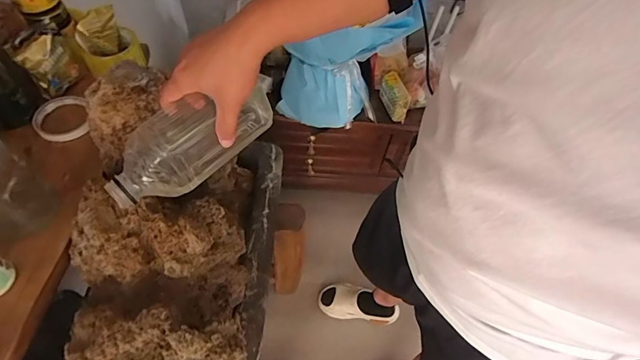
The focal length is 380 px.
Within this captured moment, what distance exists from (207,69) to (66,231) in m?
0.314

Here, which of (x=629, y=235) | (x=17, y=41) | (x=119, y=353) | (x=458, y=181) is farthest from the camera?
(x=17, y=41)

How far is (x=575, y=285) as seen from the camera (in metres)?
0.253

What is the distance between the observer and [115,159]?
21.58 inches

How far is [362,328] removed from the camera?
51.71 inches

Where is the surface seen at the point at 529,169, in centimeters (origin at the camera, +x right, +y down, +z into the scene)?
(14.1, -0.7, 25.6)

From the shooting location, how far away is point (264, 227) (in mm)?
795

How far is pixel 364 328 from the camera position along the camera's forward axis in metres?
1.313

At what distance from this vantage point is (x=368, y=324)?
1.319m

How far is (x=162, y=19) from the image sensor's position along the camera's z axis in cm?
138.4

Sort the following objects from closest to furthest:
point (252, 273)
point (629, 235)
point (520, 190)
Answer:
point (629, 235), point (520, 190), point (252, 273)

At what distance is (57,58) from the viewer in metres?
0.613

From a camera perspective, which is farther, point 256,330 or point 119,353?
point 256,330

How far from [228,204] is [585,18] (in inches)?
27.75

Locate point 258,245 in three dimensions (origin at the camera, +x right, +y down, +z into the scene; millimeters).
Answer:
(-123, 132, 769)

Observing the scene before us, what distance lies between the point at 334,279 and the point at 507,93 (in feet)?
3.979

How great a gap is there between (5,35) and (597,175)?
2.413 feet

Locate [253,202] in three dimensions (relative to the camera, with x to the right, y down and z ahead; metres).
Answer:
(-0.143, 0.049, 0.826)

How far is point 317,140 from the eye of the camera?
1237mm

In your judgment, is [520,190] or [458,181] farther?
[458,181]

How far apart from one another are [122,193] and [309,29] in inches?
10.88

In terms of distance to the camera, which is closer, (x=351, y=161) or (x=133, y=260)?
(x=133, y=260)

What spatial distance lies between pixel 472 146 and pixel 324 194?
3.799ft
